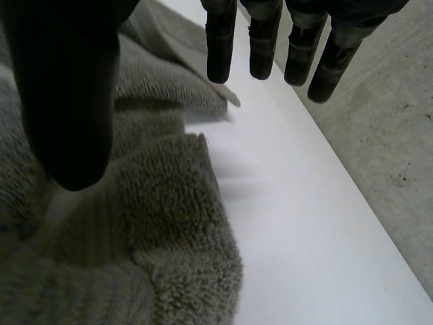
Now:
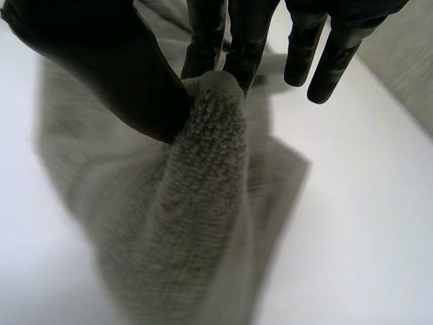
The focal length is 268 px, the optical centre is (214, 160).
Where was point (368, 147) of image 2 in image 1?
[299, 181]
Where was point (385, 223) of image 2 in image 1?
[316, 281]
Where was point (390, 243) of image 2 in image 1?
[321, 308]
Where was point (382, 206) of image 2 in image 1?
[313, 257]
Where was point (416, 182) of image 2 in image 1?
[342, 221]
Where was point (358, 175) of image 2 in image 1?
[289, 218]
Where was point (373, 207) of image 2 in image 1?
[304, 260]
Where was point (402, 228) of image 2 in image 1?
[332, 284]
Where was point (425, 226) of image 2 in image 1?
[353, 277]
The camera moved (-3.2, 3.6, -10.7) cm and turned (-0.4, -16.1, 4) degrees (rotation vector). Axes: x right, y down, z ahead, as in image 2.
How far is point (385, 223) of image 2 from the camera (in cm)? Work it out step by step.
Same point in image 1: (316, 281)
Lens distortion: small
Corrected for the turn = (316, 281) rotated by (0.4, 16.1, -4) degrees = (425, 288)
Parallax in y = 288 - 223 = 65 px
Pixels from centre = 288 - 160 = 128 px
Depth = (focal length * move down - pixels from centre * move ahead) / parallax = (268 * 3.6 - 128 * (-10.7)) / 65 = (964.8 - (-1369.6)) / 65 = 2334.4 / 65 = 35.9 cm
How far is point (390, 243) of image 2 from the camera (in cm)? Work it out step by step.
Same point in image 1: (321, 308)
Lens distortion: small
Corrected for the turn = (321, 308) rotated by (0.4, 16.1, -4) degrees = (434, 320)
Parallax in y = 320 - 243 = 77 px
Pixels from centre = 320 - 160 = 160 px
Depth = (focal length * move down - pixels from centre * move ahead) / parallax = (268 * 3.6 - 160 * (-10.7)) / 77 = (964.8 - (-1712)) / 77 = 2676.8 / 77 = 34.8 cm
